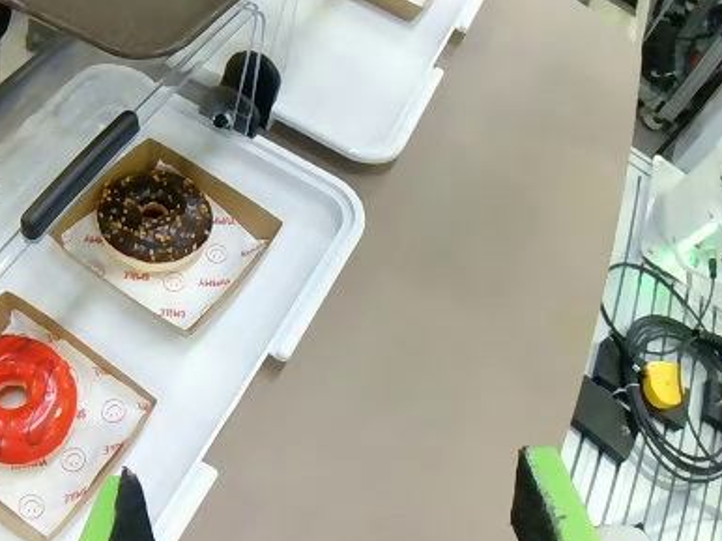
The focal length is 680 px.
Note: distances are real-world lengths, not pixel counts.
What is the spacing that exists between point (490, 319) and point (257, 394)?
22.8cm

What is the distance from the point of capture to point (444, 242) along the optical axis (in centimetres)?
63.6

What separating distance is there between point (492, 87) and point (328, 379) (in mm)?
434

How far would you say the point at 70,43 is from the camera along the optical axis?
0.421 meters

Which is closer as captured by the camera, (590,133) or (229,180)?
(229,180)

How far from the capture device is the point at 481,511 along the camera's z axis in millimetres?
514

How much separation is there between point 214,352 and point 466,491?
228 mm

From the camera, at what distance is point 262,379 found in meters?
0.511

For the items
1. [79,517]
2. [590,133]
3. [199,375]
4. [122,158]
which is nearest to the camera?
[79,517]

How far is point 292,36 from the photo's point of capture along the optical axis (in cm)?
70.9

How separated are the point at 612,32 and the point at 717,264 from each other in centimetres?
38.0

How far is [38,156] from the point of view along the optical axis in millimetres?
349

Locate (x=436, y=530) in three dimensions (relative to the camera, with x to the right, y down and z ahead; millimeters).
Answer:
(62, 198, 494)

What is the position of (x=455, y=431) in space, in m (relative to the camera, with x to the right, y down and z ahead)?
(0.079, 0.131, 0.542)

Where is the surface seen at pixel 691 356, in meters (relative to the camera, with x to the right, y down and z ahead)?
(0.460, 0.116, 0.862)

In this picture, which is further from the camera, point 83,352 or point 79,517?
point 83,352

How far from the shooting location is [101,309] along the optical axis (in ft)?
1.600

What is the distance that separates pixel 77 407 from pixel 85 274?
0.110 metres

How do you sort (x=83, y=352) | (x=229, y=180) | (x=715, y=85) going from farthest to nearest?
(x=715, y=85) > (x=229, y=180) > (x=83, y=352)

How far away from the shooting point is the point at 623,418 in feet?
2.501

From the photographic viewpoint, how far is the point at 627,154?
80.4cm

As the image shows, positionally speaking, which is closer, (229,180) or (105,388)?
(105,388)

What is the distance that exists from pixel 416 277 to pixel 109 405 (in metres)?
0.288
